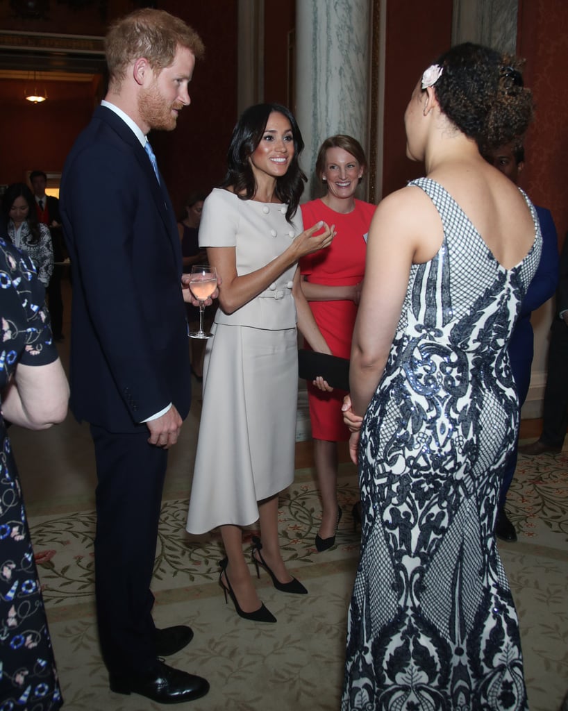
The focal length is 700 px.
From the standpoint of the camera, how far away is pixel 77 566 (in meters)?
3.02

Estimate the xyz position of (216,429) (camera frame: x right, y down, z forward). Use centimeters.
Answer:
(-24, 26, 249)

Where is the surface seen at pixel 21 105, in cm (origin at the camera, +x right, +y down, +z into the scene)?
(-641, -611, 1700)

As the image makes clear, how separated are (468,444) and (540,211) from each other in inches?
65.3

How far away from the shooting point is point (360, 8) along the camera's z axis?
407 centimetres

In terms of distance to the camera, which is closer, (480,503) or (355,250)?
(480,503)

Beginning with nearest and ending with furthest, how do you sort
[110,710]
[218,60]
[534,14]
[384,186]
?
1. [110,710]
2. [534,14]
3. [384,186]
4. [218,60]

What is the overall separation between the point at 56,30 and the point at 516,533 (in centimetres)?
1124

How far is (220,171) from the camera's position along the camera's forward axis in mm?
8938

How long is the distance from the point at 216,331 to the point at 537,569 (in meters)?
1.76

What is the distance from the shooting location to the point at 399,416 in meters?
1.58

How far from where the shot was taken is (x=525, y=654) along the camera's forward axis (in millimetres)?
2432

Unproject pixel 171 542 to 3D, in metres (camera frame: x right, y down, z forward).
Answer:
(-0.52, 0.87, 3.23)

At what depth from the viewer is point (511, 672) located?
169 cm

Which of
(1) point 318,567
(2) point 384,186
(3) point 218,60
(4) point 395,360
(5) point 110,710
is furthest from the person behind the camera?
(3) point 218,60

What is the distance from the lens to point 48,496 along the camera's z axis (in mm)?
3760

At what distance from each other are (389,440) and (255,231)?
3.69 ft

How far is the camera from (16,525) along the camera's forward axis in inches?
48.6

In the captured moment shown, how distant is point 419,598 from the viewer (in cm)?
162

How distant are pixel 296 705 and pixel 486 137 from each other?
1.74 metres

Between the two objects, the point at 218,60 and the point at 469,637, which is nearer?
the point at 469,637

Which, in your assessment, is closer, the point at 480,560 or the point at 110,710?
the point at 480,560

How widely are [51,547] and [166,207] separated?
192 centimetres
